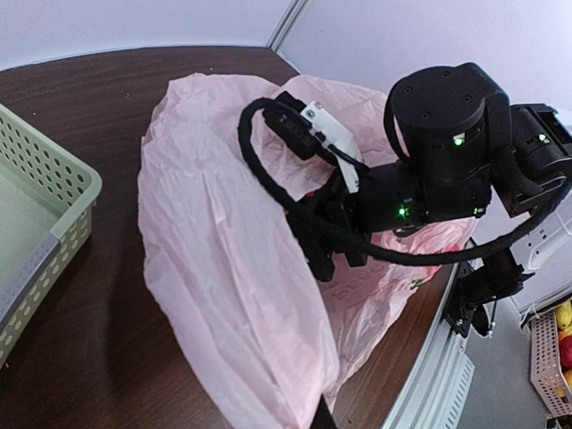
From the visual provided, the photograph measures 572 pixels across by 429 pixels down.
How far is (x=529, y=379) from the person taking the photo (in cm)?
48.6

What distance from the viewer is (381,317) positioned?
23.6 centimetres

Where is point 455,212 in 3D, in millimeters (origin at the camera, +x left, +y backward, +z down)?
(-121, -203, -8)

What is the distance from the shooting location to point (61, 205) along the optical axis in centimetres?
23.1

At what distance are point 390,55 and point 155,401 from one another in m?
0.755

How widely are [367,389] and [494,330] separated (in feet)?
1.300

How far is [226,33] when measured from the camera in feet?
1.989

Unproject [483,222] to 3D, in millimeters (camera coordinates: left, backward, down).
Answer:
(-460, -633, -1)

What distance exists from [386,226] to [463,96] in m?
0.113

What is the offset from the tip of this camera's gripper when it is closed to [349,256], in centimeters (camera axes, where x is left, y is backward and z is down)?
(-4.3, -14.0, -2.7)

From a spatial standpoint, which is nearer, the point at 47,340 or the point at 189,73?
the point at 47,340

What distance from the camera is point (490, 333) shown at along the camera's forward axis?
48.5 cm

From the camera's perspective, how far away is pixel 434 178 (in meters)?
0.175

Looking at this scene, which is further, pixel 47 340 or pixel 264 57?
pixel 264 57

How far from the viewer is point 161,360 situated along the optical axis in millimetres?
224

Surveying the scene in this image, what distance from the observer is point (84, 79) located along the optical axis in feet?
1.132

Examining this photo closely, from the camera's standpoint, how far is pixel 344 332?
9.33 inches

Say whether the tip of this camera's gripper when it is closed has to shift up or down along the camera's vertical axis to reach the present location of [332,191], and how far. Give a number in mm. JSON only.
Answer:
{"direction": "up", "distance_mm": 77}

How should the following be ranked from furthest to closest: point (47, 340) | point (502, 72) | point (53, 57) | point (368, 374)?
point (502, 72)
point (53, 57)
point (368, 374)
point (47, 340)

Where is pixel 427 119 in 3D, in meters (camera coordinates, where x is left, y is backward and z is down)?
(-0.073, -0.146, -0.057)

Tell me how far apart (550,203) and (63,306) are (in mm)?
395

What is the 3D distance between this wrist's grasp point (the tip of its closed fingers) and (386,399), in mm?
287

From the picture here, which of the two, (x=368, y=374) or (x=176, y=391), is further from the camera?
(x=368, y=374)

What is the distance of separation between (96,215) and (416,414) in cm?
44.2

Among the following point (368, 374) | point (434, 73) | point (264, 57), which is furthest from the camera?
point (264, 57)

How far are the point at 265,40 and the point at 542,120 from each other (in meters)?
0.741

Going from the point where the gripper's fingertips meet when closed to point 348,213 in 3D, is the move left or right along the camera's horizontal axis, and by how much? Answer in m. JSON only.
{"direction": "right", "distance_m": 0.038}
